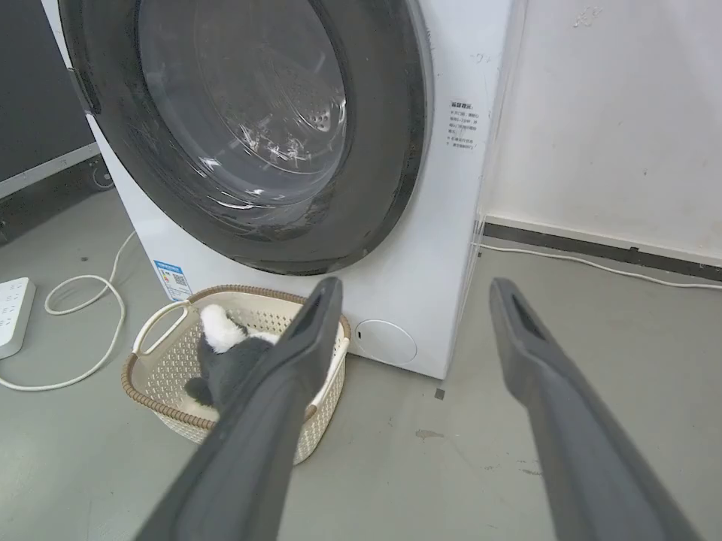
<question>What is the direct line distance between the door at (x=248, y=128) and the spot at pixel (x=411, y=321)? Answer in centimetres. Just the number.</question>
<answer>36.8</answer>
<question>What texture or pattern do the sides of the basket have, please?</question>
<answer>Perforated with many small holes</answer>
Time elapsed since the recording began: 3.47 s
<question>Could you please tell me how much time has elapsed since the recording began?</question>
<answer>3.47 seconds have elapsed since the recording began.</answer>
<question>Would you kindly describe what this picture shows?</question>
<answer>Two grey gripper fingers reach toward a white front-loading washing machine with a basket holding a dark grey and white fluffy item on the grey floor in front of it.</answer>
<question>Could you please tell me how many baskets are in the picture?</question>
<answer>Just one</answer>
